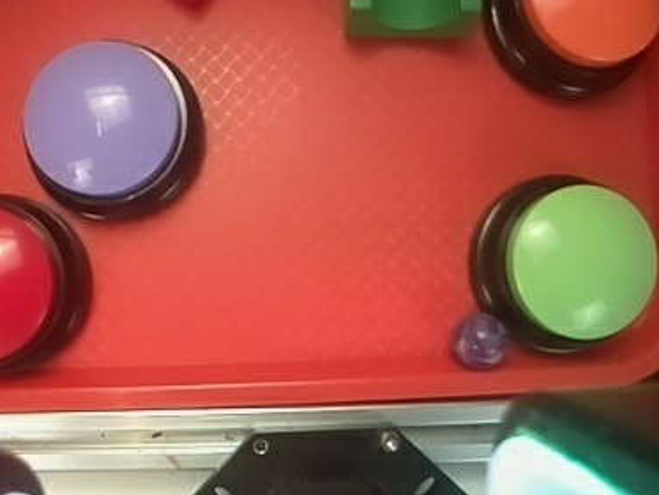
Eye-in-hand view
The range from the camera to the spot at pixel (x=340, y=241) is 0.30 m.
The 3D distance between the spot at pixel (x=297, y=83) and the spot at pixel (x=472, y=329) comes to 0.15 m.
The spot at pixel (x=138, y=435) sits 0.28 m from the camera.
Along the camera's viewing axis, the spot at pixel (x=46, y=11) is 0.29 m out.
